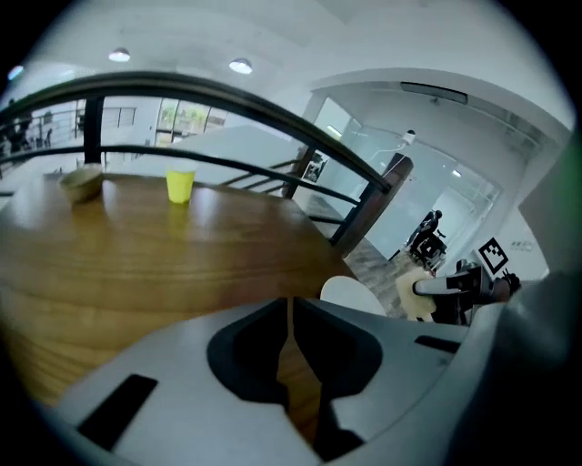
**hey which is further back, the spot at 215,189 or the spot at 286,273**
The spot at 215,189 is more distant.

**distance camera the spot at 330,164**
The depth is 3.71 metres.

**The spot at 399,265 or the spot at 349,182: which one is farther away from the camera?**
It's the spot at 349,182.

**how far behind the spot at 400,217, depth-wise, is the spot at 316,171?**
Looks like 1.44 metres.

**Tell me the distance between the spot at 316,171 and the spot at 286,273.**
About 4.17 metres.

